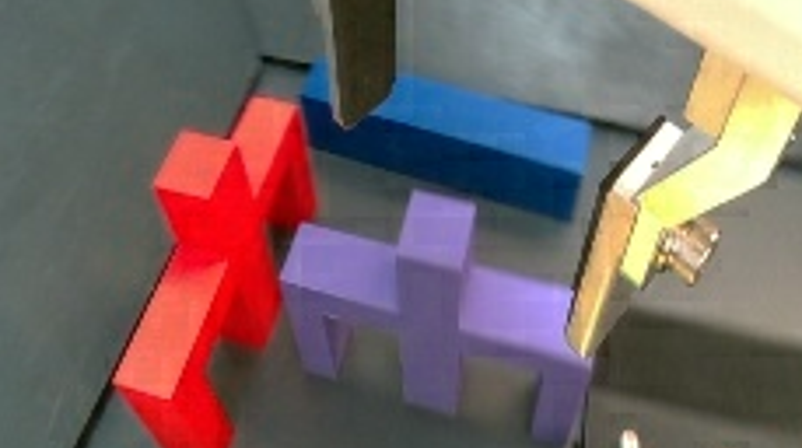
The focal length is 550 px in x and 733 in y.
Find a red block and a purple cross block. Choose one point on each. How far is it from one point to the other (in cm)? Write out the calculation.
Red block: at (215, 197), depth: about 25.8 cm
Purple cross block: at (443, 309), depth: about 25.4 cm
Gap across the image: about 11.4 cm
Depth gap = 25.8 - 25.4 = 0.4 cm
Total distance = sqrt(gap across the image^2 + depth gap^2) = sqrt(11.4^2 + 0.4^2) = 11.4 cm
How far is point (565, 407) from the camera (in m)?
0.278
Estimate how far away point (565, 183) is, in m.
0.356
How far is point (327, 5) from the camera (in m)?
0.136
